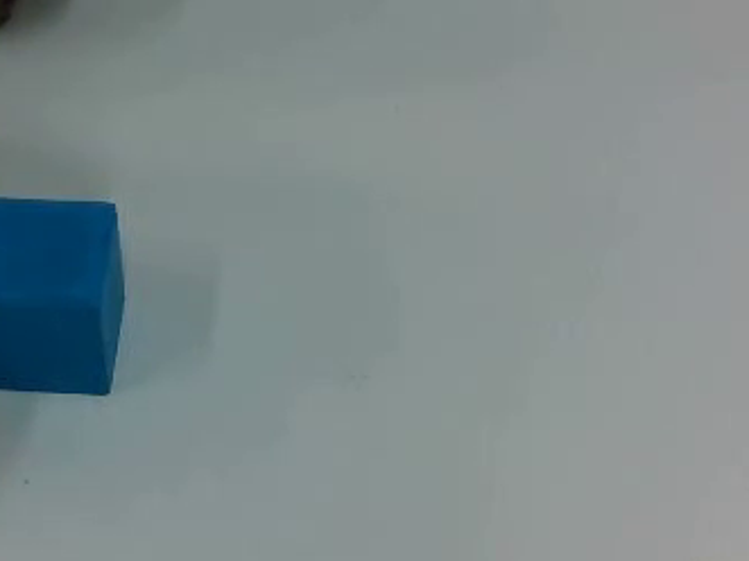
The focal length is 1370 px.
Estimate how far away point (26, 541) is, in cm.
45.7
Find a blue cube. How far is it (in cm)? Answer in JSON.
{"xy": [46, 295], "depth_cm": 46.1}
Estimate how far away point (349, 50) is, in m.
0.611
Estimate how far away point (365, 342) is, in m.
0.505
